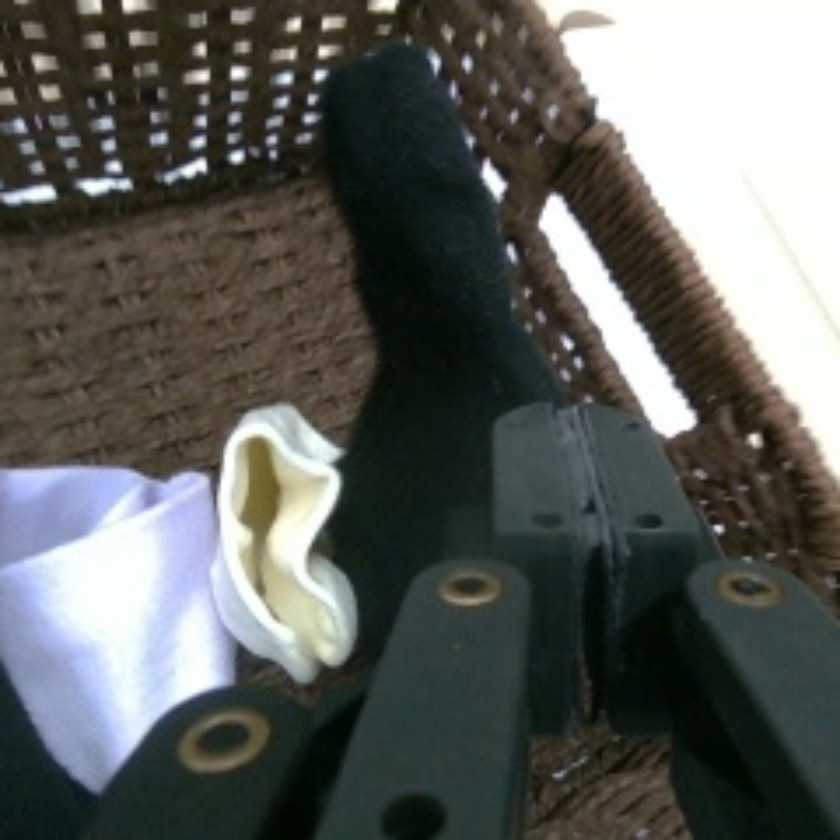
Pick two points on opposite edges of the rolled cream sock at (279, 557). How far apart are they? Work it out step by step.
Physical size ≈ 7.0 cm
Endpoints: (266, 409), (291, 677)
Size in pixels = √((291 - 266)² + (677 - 409)²) = 269 px
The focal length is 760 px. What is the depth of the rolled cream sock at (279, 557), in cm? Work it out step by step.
Depth = focal length · physical size / size in pixels = 760 · 7.0 / 269 = 19.8 cm
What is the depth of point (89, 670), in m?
0.18
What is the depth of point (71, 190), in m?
0.25
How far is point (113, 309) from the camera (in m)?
0.25
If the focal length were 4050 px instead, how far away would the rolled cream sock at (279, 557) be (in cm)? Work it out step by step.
Depth = focal length · physical size / size in pixels = 4050 · 7.0 / 269 = 105.4 cm
